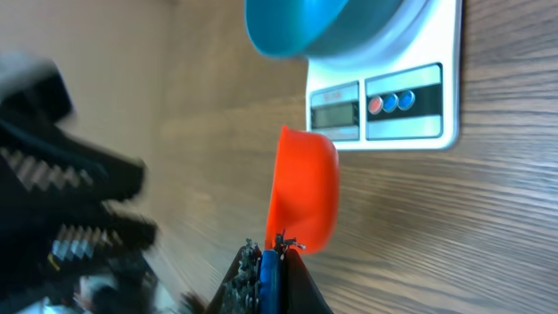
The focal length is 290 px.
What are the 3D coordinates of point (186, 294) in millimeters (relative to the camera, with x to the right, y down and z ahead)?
(-188, 280, 585)

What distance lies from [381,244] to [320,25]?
22.2 centimetres

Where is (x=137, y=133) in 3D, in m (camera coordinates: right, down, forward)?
(-0.426, -0.071, 0.867)

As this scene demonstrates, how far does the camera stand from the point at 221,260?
19.07 inches

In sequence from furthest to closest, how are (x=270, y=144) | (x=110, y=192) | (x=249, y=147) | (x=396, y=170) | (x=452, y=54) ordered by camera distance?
(x=249, y=147), (x=270, y=144), (x=396, y=170), (x=452, y=54), (x=110, y=192)

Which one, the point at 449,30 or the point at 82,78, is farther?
the point at 82,78

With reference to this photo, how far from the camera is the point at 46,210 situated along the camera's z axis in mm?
103

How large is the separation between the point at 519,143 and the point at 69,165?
0.255 meters

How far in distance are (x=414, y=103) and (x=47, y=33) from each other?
0.886 m

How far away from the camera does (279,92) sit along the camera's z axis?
0.404m

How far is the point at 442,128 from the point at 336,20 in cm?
10.8

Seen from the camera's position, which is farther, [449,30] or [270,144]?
[270,144]

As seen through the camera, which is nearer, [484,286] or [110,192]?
[110,192]

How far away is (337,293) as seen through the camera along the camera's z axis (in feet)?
0.947

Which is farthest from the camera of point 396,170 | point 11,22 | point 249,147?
point 11,22

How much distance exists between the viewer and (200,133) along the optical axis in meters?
0.617

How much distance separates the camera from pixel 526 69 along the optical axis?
0.187 m

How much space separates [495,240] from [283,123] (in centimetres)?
26.1

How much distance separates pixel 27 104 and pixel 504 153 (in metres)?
0.299

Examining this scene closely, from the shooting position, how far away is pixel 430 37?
0.216 m

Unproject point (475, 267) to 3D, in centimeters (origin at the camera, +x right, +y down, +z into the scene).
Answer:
(13.5, 7.6, 19.8)

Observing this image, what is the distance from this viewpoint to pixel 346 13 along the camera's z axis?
0.189m

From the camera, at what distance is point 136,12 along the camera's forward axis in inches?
32.86
